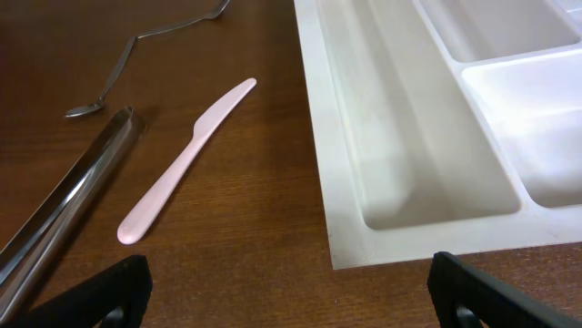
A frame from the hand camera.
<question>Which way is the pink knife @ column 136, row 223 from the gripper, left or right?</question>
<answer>Left</answer>
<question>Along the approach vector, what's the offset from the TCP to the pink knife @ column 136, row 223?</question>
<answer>10.4 centimetres</answer>
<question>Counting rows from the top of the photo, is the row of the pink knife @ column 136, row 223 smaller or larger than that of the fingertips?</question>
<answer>Smaller</answer>
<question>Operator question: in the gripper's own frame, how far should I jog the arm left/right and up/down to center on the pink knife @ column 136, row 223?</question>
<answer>Left 11.4 centimetres; down 6.2 centimetres</answer>
